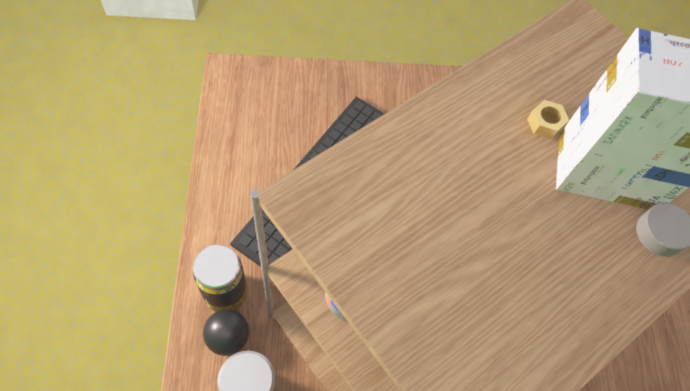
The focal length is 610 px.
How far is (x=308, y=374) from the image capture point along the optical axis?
909 mm

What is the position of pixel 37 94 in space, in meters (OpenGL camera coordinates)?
(-1.058, 0.349, -2.116)

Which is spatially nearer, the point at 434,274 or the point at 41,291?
the point at 434,274

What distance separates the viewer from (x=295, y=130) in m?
1.09

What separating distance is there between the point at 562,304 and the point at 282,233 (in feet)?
0.84

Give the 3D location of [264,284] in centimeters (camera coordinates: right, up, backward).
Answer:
(-10.4, -11.6, -79.8)

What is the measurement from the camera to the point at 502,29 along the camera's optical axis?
2.40 metres

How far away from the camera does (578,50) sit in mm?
674

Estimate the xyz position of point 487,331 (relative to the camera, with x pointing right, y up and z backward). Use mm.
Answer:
(122, -117, -527)

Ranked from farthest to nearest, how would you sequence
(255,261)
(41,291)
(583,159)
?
(41,291) → (255,261) → (583,159)

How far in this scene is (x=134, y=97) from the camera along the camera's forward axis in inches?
84.20

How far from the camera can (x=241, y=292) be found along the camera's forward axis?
0.90m

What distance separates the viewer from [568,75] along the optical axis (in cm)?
65.7

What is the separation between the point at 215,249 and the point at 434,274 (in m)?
0.40

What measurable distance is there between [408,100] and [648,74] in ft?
0.77

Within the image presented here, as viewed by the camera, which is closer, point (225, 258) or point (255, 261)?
point (225, 258)

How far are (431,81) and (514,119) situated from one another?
1.820ft

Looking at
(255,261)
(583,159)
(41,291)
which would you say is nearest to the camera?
(583,159)

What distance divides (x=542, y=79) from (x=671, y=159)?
179 millimetres

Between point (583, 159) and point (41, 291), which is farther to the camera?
point (41, 291)

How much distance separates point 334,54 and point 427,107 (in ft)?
5.63

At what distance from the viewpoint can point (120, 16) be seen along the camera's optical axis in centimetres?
229.1

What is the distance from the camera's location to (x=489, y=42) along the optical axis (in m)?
2.36
